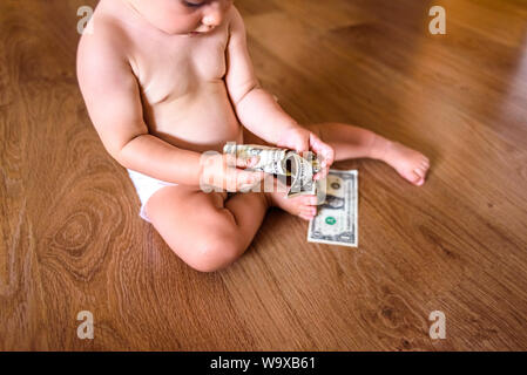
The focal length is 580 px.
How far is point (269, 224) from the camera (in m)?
0.983
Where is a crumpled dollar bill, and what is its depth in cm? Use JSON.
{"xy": [281, 165], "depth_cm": 78.7}
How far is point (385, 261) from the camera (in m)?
0.924
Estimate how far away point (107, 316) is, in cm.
85.0
